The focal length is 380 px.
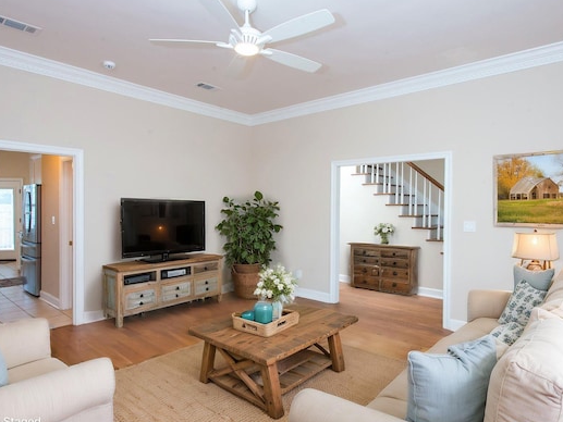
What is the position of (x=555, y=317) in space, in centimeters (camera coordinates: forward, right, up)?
(157, 116, -45)

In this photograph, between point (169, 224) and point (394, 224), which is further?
point (394, 224)

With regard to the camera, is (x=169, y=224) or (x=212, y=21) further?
(x=169, y=224)

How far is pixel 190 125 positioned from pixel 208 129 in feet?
1.09

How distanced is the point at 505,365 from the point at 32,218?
21.1 feet

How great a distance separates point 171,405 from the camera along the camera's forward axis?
2635 millimetres

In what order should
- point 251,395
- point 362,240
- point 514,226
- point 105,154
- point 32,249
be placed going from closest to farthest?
point 251,395 → point 514,226 → point 105,154 → point 32,249 → point 362,240

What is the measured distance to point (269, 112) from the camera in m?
6.02

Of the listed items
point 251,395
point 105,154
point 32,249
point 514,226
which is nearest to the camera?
point 251,395

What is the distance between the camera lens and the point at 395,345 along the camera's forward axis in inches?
147

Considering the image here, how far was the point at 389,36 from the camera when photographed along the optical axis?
131 inches

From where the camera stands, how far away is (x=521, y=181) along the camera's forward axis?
12.3 ft

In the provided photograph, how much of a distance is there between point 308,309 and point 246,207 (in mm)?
3047

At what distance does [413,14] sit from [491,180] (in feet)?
6.42

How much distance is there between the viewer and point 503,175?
12.6 ft

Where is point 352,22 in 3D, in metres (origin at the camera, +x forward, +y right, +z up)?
(3.08, 0.58, 1.55)

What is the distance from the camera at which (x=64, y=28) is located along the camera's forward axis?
10.8 feet

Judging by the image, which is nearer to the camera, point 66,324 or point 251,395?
point 251,395

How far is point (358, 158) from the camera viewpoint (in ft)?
16.5

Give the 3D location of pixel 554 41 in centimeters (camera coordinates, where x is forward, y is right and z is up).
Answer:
(340, 250, 155)

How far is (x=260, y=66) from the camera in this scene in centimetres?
411

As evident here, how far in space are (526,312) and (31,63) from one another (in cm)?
502

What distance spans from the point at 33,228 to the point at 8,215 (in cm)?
472
